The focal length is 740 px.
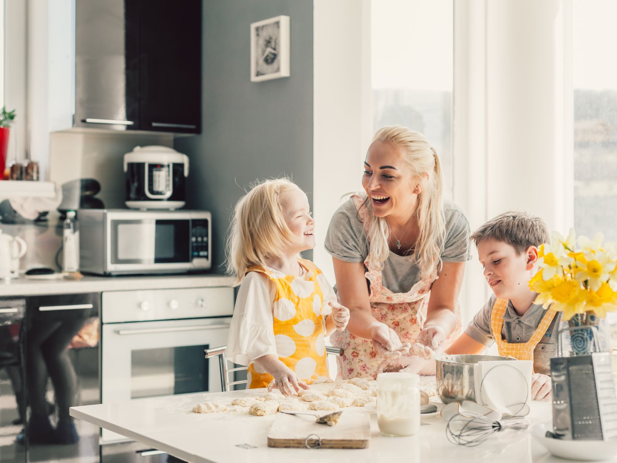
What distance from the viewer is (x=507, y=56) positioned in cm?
263

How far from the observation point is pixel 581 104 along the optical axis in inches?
101

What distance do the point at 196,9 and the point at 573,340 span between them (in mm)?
2839

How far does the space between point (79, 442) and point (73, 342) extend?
402 millimetres

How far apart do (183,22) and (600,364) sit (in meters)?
2.86

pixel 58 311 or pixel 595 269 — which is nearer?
pixel 595 269

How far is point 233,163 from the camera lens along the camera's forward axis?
3.37 m

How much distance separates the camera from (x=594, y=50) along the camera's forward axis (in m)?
2.53

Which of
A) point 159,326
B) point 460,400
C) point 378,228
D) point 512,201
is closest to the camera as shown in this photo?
point 460,400

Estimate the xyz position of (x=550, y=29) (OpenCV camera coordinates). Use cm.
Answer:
(84, -70, 255)

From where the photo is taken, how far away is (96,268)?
10.8 ft

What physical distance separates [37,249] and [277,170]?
1259 millimetres

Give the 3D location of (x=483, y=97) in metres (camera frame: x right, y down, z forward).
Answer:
(0.65, -0.50, 2.76)

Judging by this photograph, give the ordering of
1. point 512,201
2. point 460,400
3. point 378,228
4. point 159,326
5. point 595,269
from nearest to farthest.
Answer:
1. point 595,269
2. point 460,400
3. point 378,228
4. point 512,201
5. point 159,326

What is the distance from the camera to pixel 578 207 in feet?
8.43

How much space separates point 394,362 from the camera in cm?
196

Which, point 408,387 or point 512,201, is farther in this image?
point 512,201

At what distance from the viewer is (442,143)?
2.92m

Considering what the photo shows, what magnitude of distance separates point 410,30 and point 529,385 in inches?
78.1

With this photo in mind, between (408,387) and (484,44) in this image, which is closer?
(408,387)

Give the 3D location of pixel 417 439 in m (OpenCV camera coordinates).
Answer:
(0.18, 0.35, 1.23)

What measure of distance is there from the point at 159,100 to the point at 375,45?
3.49 ft

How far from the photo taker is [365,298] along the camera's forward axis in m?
2.06
